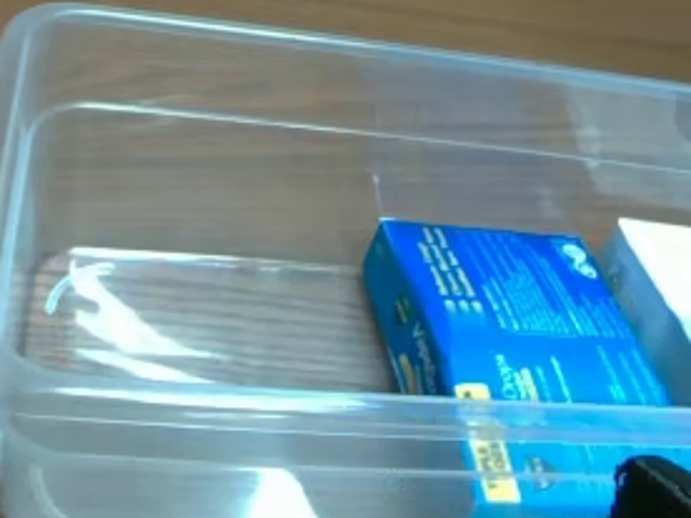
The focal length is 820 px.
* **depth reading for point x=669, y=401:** 11 inches
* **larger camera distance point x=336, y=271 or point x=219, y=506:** point x=336, y=271
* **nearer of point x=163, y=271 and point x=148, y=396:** point x=148, y=396
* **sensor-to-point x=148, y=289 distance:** 11 inches
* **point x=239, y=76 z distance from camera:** 10 inches
